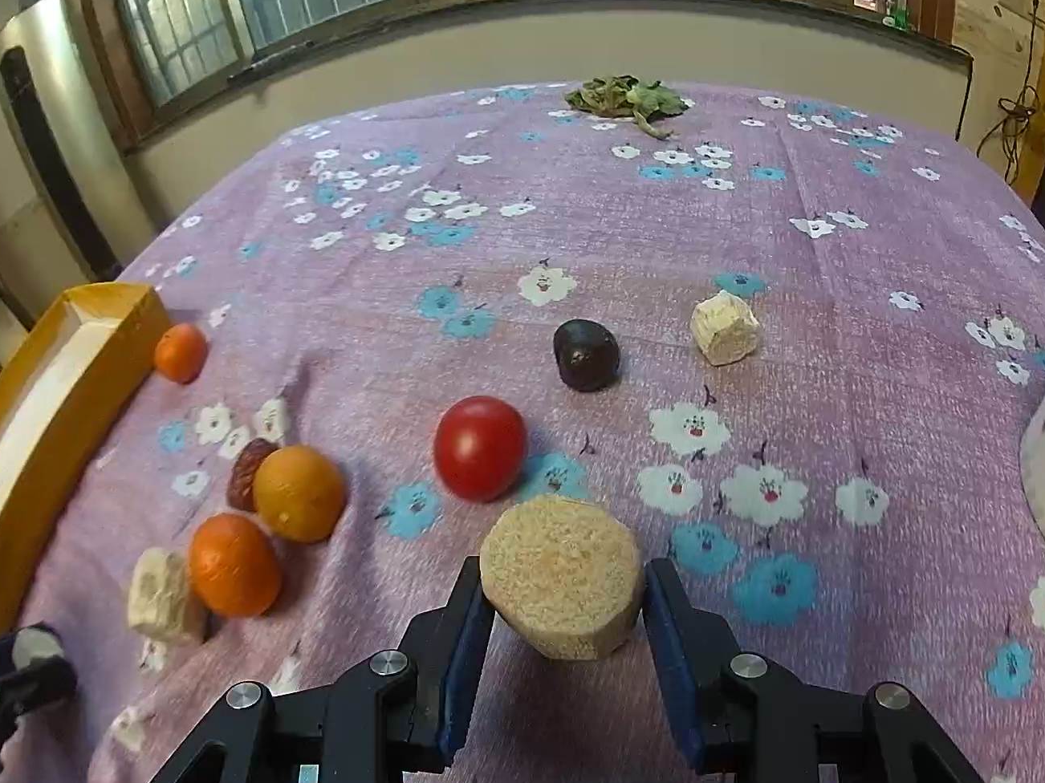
If the box drawn around the red tomato at 479,441 is expanded until it covers the small pale cube at 725,326 too, which vertical edge of the box stays where it was, the left or right one?
Answer:
left
Suppose the picture is reflected across a vertical line. Would the red tomato at 479,441 then sit to the right or left of the small pale cube at 725,326?
Answer:
right
